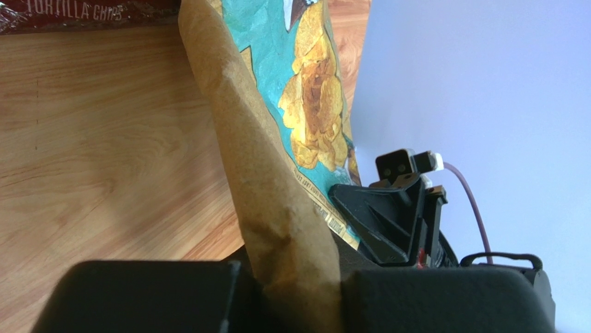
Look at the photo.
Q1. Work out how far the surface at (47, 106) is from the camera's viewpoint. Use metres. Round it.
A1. About 0.13 metres.

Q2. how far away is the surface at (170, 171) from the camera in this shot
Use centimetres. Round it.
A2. The camera is 21 centimetres from the surface at (170, 171).

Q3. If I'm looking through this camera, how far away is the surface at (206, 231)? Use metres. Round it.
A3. The surface at (206, 231) sits about 0.27 metres away.

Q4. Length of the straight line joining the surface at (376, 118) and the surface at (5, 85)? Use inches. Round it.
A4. My estimate is 23 inches.

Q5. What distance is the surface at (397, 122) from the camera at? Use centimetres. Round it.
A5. It's about 61 centimetres away.

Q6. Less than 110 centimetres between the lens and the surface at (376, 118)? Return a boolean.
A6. true

